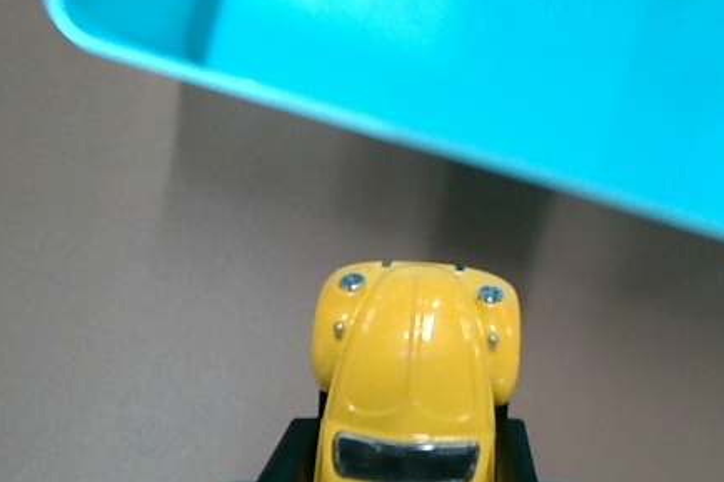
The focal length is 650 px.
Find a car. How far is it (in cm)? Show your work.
Location: (412, 339)
Edges: (319, 438), (494, 446)
Size in the image = sqrt((494 - 319)**2 + (446 - 438)**2) = 175 px
True size ~ 3.7 cm
Distance from the camera = focal length * true size / size in the image = 650 * 3.7 / 175 = 13.7 cm
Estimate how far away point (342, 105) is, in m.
0.29
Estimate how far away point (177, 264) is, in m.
0.29
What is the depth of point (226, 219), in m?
0.29
